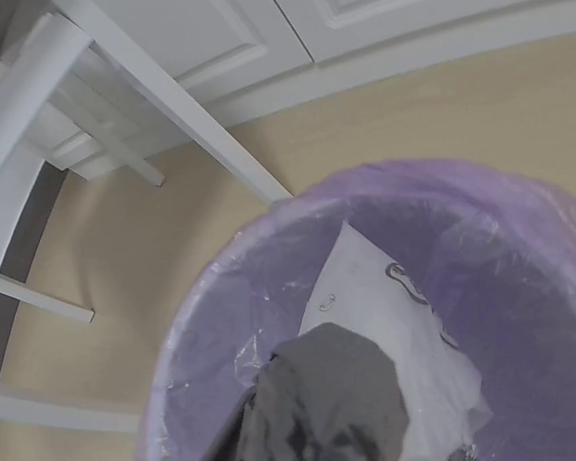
What is the true 3D distance from the point at (x=34, y=246) to the point at (x=236, y=190) in cm? Tell me briefly.
=> Roughly 81.7cm.
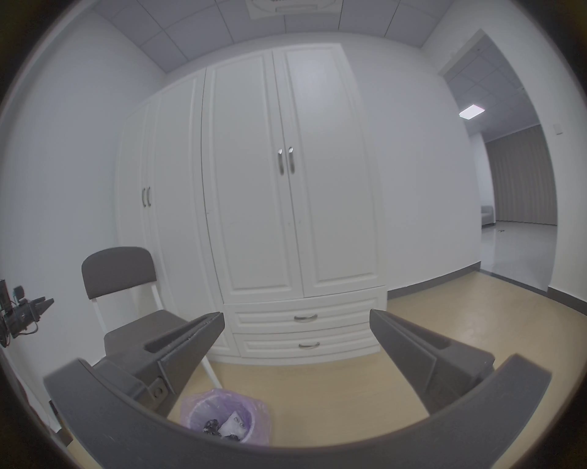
What is the true 3D distance from the point at (x=254, y=376) to the point at (x=174, y=288) in cm? Tell me briefly.
=> Roughly 65.9cm.
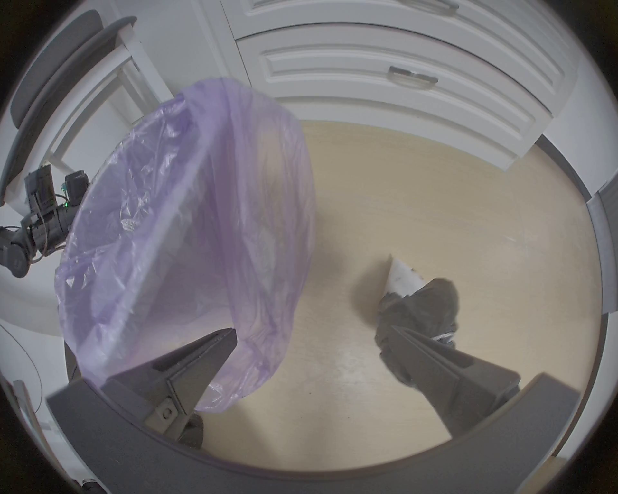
What is the true 3D distance from the point at (x=397, y=154) to the point at (x=352, y=265) in cm? Tell me briefly.
=> Roughly 30.1cm.
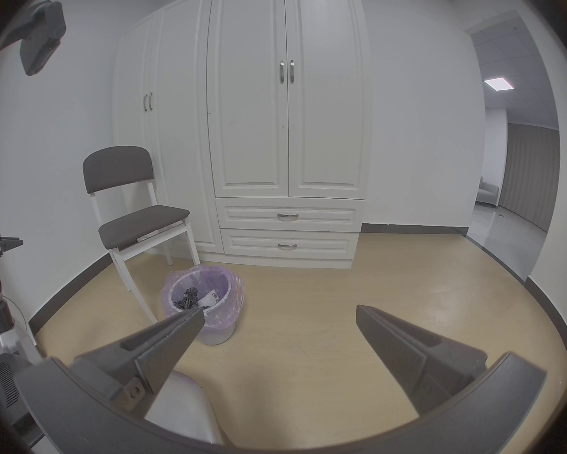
What is the true 3D distance from the point at (x=264, y=236) to the point at (x=320, y=238) in cm? Tell me briefly.
=> Roughly 31.0cm.
